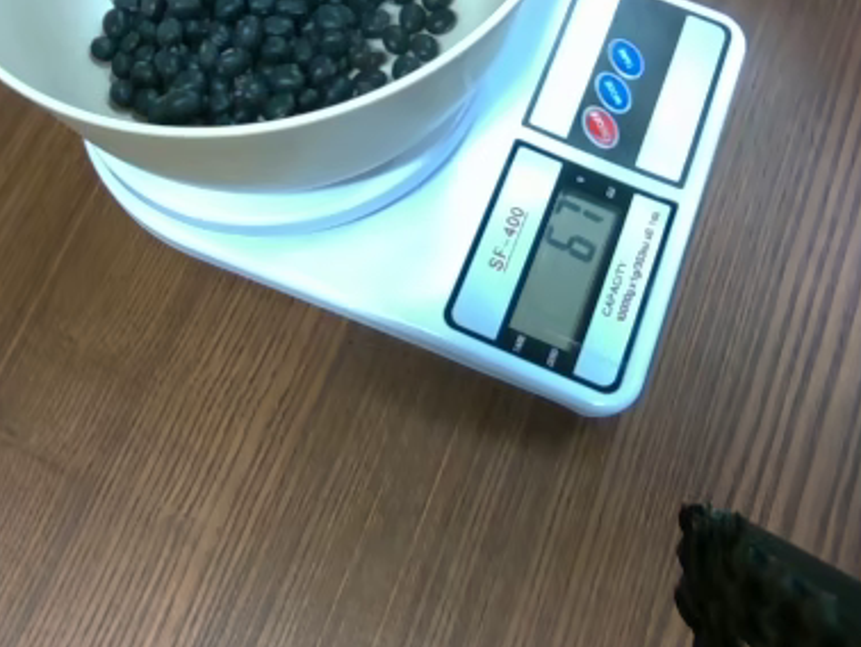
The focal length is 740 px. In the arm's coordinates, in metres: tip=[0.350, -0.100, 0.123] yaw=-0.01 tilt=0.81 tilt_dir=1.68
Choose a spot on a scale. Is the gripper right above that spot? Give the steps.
Scale: pixel (468, 213)
Going straight down, the gripper lands at: (402, 548)
Gap right in the image ≈ 0.024 m
Gap up in the image ≈ 0.100 m
Image right, in the arm's axes = (cos(yaw), sin(yaw)) = (cos(-0.01), sin(-0.01)) = (1.000, -0.010)
Image up, in the arm's axes = (-sin(yaw), cos(yaw)) = (0.010, 1.000)
Move = gap right · image right + gap up · image up = 0.024 · (1.000, -0.010) + 0.100 · (0.010, 1.000) = (0.025, 0.100) m
Target = tip + move = (0.350, -0.100) + (0.025, 0.100) = (0.375, 0.000) m
Length of the move = √(0.025² + 0.100²) = 0.103 m
Lined up (within 0.02 m)? 0.103 ≥ 0.02, so no
